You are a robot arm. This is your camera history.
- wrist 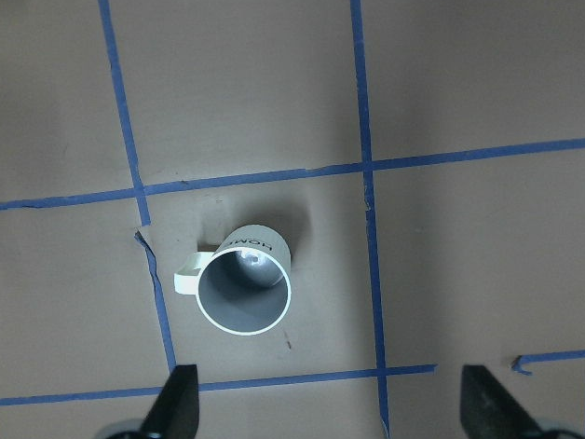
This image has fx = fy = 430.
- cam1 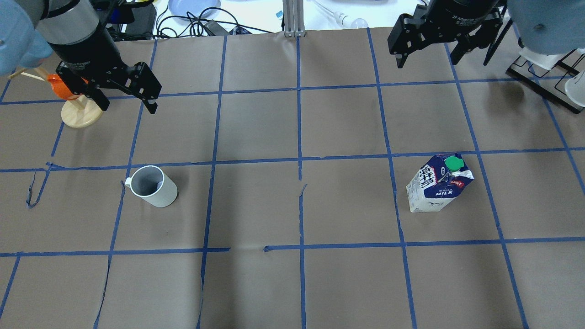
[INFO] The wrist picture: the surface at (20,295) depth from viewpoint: 48.8 cm
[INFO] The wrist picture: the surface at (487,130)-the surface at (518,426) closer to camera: the surface at (518,426)
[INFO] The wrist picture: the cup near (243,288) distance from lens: 46.6 cm
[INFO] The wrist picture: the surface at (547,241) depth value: 45.8 cm
